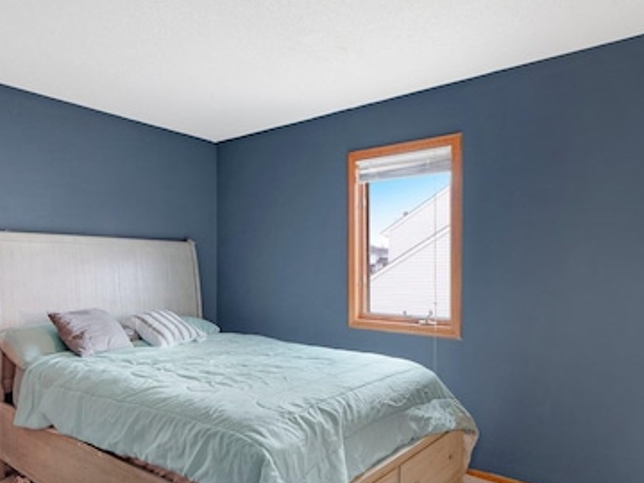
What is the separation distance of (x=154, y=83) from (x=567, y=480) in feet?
11.4

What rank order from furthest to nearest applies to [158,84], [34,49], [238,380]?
[158,84]
[34,49]
[238,380]

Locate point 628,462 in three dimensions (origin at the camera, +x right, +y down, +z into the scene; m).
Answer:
(1.59, 1.17, 2.76)

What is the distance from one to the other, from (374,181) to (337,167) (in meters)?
0.33

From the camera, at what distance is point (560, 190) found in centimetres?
305

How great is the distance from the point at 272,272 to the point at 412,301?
4.12 feet

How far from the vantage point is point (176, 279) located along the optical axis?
4.09 metres

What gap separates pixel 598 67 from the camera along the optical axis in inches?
117

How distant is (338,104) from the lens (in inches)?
149

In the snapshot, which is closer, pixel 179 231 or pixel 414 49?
pixel 414 49

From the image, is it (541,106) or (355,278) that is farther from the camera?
(355,278)

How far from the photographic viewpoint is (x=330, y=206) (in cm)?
395

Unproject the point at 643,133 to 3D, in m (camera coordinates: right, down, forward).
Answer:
(1.63, -0.54, 2.84)

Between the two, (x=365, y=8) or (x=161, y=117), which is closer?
(x=365, y=8)

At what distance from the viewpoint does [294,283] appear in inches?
162

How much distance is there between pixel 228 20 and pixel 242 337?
213cm

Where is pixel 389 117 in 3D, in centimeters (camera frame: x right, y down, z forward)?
(45, -87, 371)

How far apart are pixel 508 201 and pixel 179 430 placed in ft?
7.73

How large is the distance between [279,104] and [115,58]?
125 cm

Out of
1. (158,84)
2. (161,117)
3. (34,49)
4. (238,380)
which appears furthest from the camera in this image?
(161,117)

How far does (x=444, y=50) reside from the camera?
295 cm

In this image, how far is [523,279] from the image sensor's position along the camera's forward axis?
3.13m

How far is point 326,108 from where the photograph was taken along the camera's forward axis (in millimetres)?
3873
